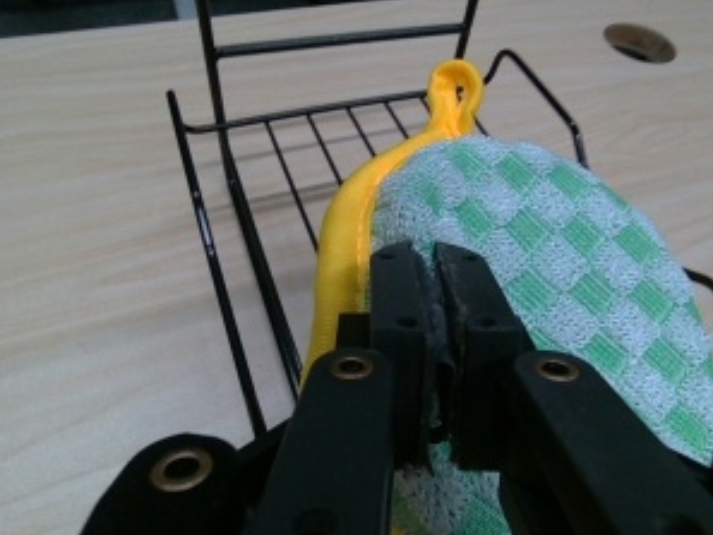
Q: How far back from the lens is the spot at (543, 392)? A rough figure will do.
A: 0.07 m
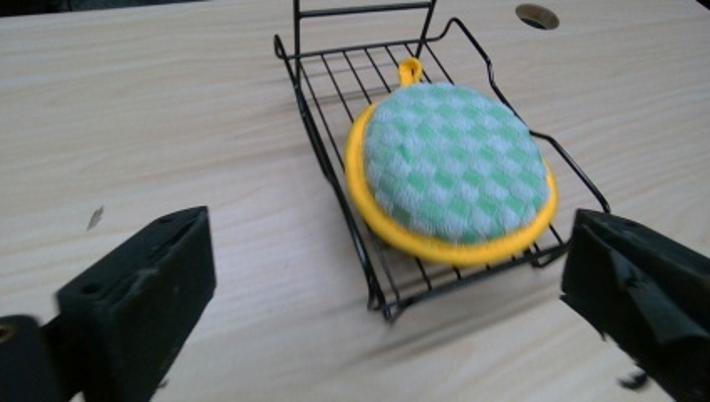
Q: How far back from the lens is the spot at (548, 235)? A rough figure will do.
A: 0.25 m
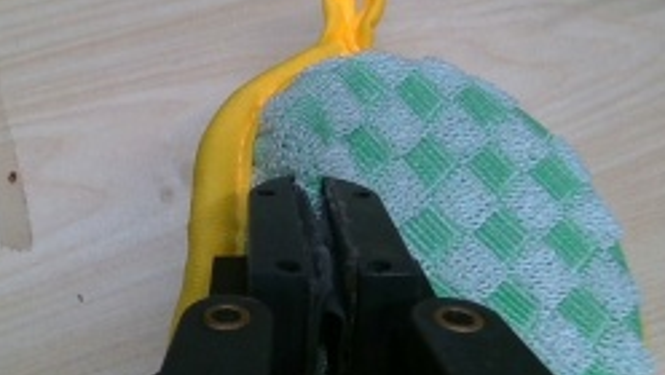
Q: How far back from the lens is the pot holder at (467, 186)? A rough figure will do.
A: 0.14 m
